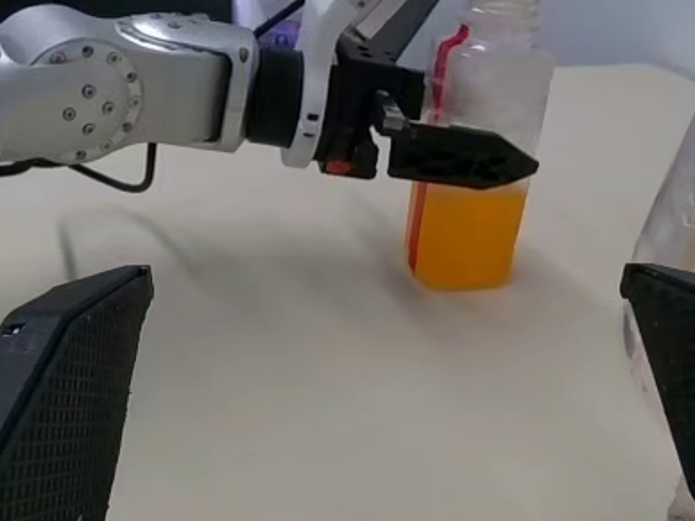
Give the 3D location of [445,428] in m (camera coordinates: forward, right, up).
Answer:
(0.304, 0.041, -0.071)

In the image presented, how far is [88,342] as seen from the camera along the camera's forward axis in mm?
78

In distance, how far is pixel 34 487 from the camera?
0.065 meters

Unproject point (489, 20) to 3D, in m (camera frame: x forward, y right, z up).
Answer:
(0.349, 0.071, 0.120)

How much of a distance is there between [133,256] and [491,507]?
0.232 metres

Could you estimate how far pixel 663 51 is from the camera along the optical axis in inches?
33.22

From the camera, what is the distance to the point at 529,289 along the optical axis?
1.325 feet

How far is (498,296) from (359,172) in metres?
0.103

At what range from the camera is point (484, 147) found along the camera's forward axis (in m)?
0.360

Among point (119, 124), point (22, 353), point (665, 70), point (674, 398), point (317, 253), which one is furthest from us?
point (665, 70)

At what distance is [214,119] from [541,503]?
0.226 metres

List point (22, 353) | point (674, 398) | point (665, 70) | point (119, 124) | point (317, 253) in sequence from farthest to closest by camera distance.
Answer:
point (665, 70), point (317, 253), point (119, 124), point (674, 398), point (22, 353)

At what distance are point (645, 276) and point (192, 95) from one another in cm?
27.1

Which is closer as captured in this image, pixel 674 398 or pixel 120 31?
pixel 674 398

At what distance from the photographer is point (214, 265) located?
391 mm

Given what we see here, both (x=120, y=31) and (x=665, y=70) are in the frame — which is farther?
(x=665, y=70)

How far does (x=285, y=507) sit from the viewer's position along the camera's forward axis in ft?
0.854

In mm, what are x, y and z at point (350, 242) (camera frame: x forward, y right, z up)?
(429, 1, 11)

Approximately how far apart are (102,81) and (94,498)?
0.858 feet

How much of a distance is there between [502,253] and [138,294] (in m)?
0.325

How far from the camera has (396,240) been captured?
0.437 m

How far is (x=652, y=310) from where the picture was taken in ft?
0.329
